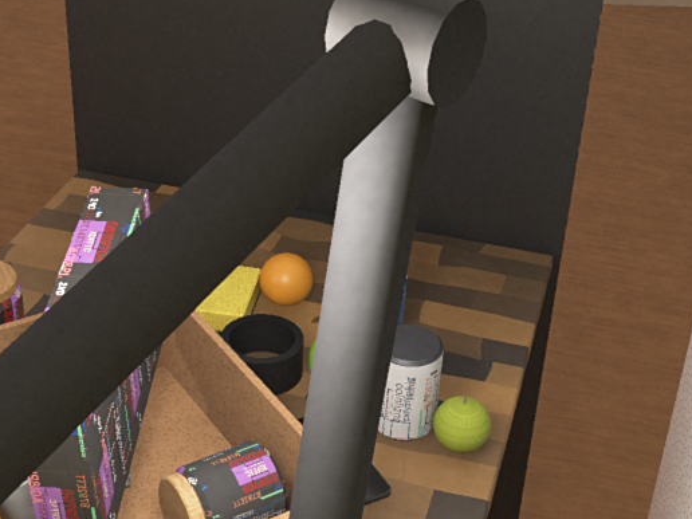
> What depth would a depth sensor at the camera report for the ball @ (286, 279)?
(A) 1.57 meters
(B) 4.82 meters
(C) 3.31 meters
(D) 2.28 meters
A
> distance from camera to the can @ (412, 384)?
(A) 2.68 meters
(B) 0.35 meters
(C) 0.68 meters
(D) 1.35 meters
D
> Let me know the depth of the surface at (69, 500).
(A) 1.10 meters
(B) 0.25 meters
(C) 2.31 meters
(D) 0.53 meters
A
